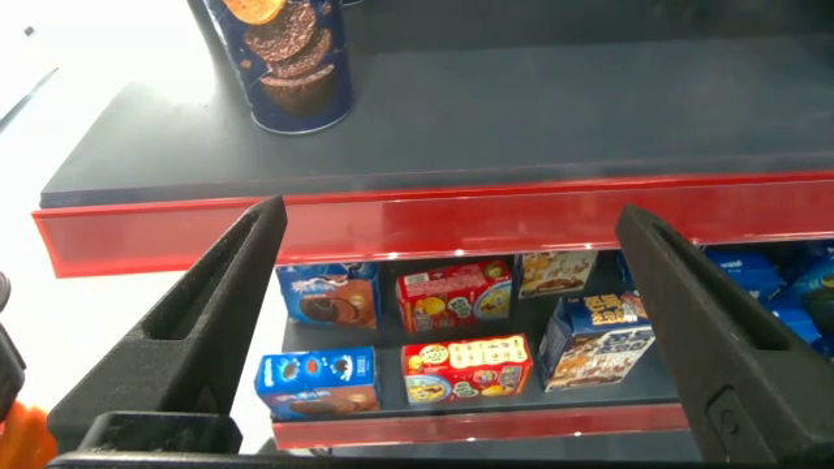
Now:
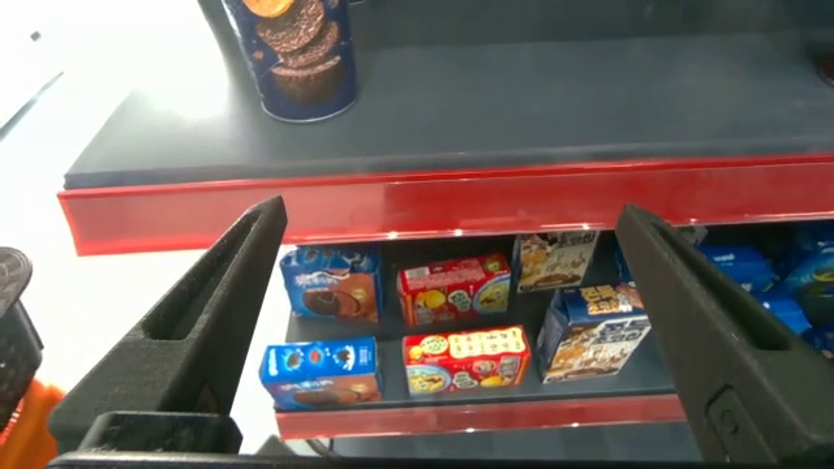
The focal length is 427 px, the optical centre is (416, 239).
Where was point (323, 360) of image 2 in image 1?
[320, 370]
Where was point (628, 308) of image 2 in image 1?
[633, 318]
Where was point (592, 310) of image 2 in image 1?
[596, 320]
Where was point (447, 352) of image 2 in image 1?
[447, 362]
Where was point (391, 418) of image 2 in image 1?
[390, 428]
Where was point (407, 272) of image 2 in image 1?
[406, 279]
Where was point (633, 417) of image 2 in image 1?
[637, 426]
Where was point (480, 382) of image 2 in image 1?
[481, 391]
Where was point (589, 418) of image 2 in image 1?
[592, 428]
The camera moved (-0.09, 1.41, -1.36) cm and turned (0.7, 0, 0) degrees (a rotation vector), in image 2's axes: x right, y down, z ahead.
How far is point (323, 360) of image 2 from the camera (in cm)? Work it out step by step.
In image 1: (320, 370)
Lens distortion: small
Corrected for the turn = (320, 370) rotated by (-0.7, 0, 0) degrees = (320, 376)
Shift in y = 376 − 360 = 16 px
Pixels from centre = 376 − 239 = 137 px
Depth = (focal length × move down − pixels from centre × move ahead) / shift = (427 × 1.41 − 137 × (-1.36)) / 16 = (602.07 − (-186.32)) / 16 = 788.39 / 16 = 49.3 cm
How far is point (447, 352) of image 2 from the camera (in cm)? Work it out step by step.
In image 1: (447, 362)
Lens distortion: small
Corrected for the turn = (447, 362) rotated by (-0.7, 0, 0) degrees = (447, 368)
Shift in y = 368 − 352 = 16 px
Pixels from centre = 368 − 239 = 129 px
Depth = (focal length × move down − pixels from centre × move ahead) / shift = (427 × 1.41 − 129 × (-1.36)) / 16 = (602.07 − (-175.44)) / 16 = 777.51 / 16 = 48.6 cm
